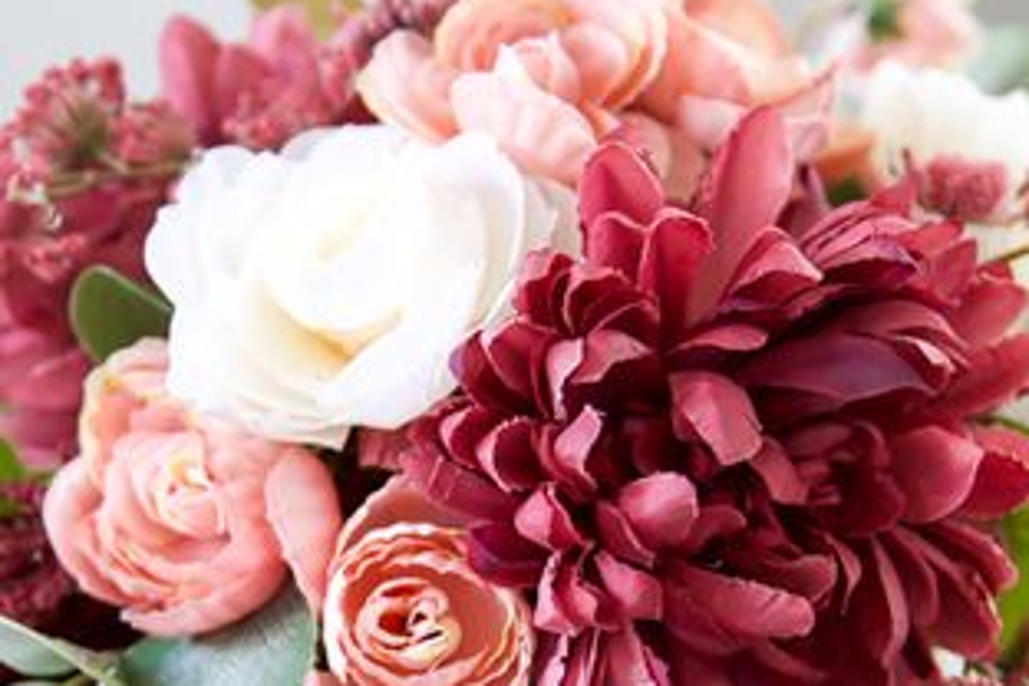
Prompt: Depth estimate for the pink dahlia at column 743, row 476, please. In cm, please.
Response: 78.8 centimeters

Prompt: what is distance of the white rose at column 341, row 275 to the camera
In cm, please.
Response: 79.7 centimeters

Prompt: Depth of point column 615, row 120 from the viewer, in cm?
Response: 83.1 centimeters

Prompt: What distance separates point column 249, row 420 from the camera, in cm?
Response: 80.5 centimeters

Prompt: How far are the floral arrangement at column 463, row 496 and the white rose at column 341, row 275 from each other, in cm?
Response: 4.7 centimeters

Prompt: What is the distance between the camera and the floral arrangement at column 463, row 496, in cm?
Response: 79.2 centimeters

